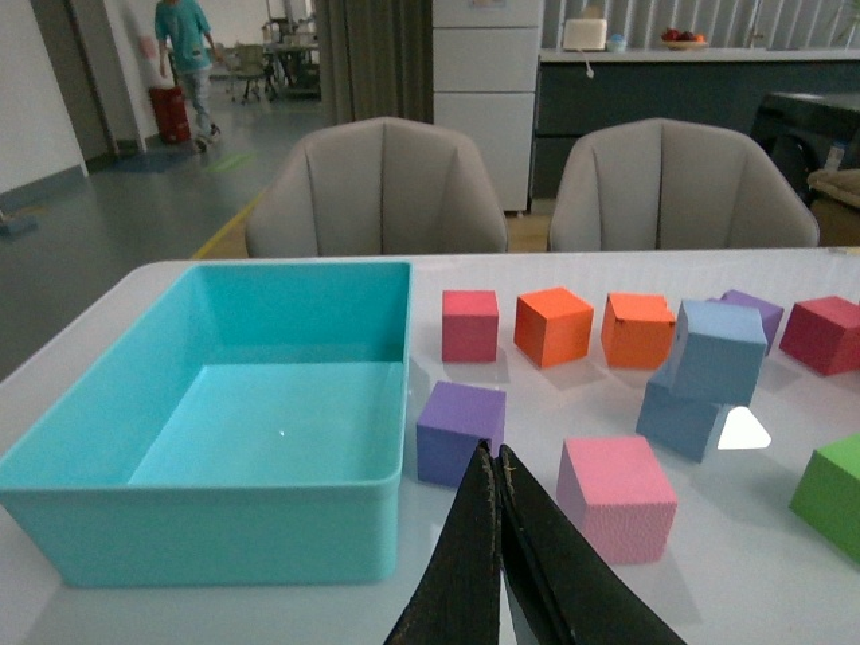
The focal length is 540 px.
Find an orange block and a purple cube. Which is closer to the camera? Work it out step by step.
Orange block: pixel (637, 332), depth ~ 54.8 cm
Purple cube: pixel (461, 415), depth ~ 41.1 cm
Compare the depths: 41.1 < 54.8
Closer to the camera: purple cube
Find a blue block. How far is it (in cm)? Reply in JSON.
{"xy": [685, 426], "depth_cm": 44.4}
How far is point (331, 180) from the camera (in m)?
1.01
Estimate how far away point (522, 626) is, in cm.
7.9
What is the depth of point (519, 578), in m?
0.08
